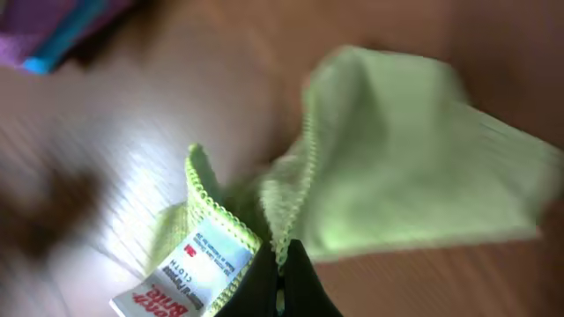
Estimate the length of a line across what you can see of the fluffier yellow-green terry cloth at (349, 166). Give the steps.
True size ≈ 15.7 cm
Edges: (336, 53), (359, 252)
Apparent size = √((359 - 336)² + (252 - 53)²) = 200 px
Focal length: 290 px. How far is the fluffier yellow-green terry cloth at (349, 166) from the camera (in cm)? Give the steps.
Distance = focal length × true size / apparent size = 290 × 15.7 / 200 = 22.8 cm
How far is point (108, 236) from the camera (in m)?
0.227
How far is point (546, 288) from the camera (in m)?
0.236
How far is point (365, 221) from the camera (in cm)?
22.7
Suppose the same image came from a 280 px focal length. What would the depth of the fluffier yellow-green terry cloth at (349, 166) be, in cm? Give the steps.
Distance = focal length × true size / apparent size = 280 × 15.7 / 200 = 22.0 cm
